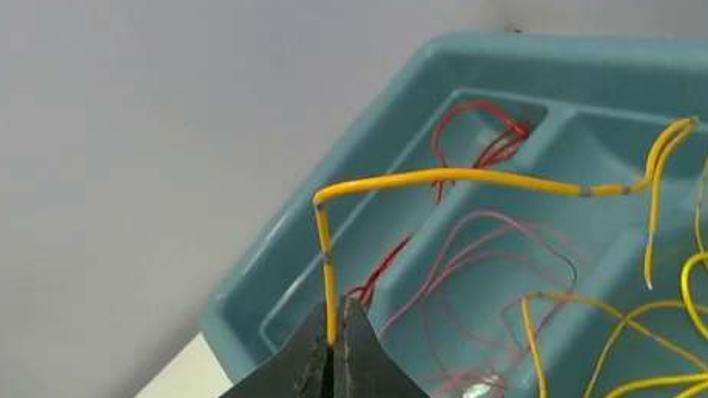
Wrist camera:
Query: What direction, left or right, puts the gripper in line with the blue tray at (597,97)?
Result: For alignment with the blue tray, the direction of travel is right.
Query: Would the gripper still be short of the blue tray after advancing 11 centimeters in the direction it points?
Result: yes
